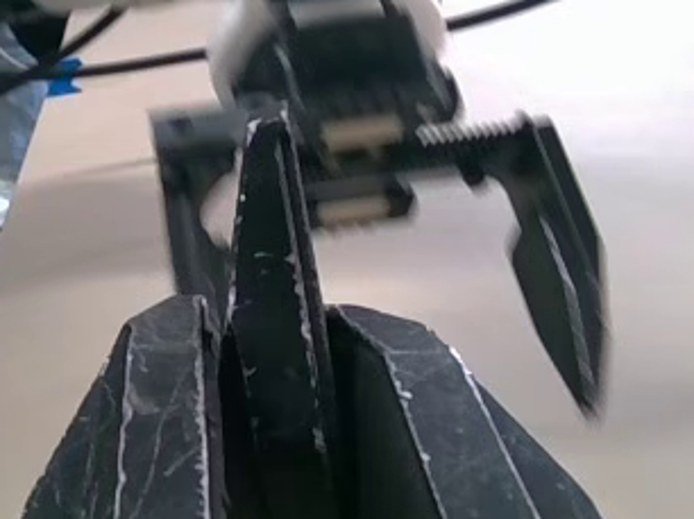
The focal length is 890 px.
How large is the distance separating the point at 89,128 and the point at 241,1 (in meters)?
0.27

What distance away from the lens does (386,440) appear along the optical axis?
75mm

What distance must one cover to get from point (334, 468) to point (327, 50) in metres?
0.14

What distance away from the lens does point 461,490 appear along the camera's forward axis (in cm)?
6.6

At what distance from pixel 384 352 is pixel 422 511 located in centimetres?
1.7

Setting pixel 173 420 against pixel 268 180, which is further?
pixel 268 180

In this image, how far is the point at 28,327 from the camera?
1.095 feet

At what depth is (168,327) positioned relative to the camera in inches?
3.16

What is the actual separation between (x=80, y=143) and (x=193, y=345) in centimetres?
39.3

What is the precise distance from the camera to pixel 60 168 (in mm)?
425

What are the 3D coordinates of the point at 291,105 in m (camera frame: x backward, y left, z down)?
(-0.201, 0.013, -0.035)

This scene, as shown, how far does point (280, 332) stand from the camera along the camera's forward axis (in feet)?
0.27

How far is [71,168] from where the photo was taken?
42.4 centimetres

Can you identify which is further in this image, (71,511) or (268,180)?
(268,180)

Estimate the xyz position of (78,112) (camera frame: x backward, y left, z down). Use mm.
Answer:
(-471, 147, -81)

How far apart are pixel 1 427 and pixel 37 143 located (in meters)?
0.20

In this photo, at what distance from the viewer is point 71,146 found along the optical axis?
44.3 cm

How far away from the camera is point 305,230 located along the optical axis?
8.9 centimetres

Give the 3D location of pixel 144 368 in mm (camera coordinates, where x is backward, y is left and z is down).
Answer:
(-73, 17, 9)

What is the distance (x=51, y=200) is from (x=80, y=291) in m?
0.07
